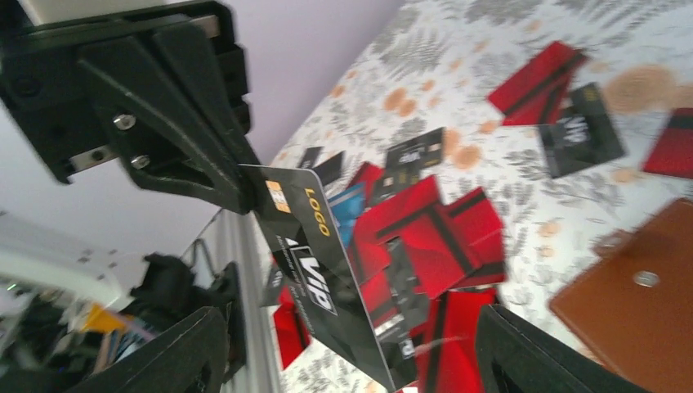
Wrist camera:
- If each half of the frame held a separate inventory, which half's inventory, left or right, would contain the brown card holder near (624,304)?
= right
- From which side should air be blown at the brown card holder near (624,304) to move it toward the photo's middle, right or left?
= right
